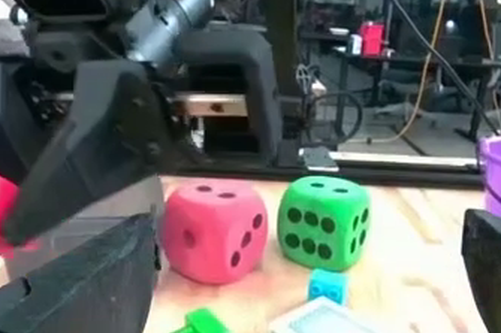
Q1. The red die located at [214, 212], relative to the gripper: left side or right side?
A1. left

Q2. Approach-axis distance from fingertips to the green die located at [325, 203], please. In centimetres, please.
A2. 34.2 centimetres

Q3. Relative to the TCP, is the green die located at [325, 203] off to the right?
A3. yes

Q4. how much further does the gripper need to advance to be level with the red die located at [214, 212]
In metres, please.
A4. 0.304 metres

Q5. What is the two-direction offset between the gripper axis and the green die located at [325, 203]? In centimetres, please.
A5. 4.0 centimetres to the right, 16.1 centimetres down

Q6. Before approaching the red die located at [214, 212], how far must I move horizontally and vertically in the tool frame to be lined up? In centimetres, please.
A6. 6.5 centimetres to the left, 15.1 centimetres down

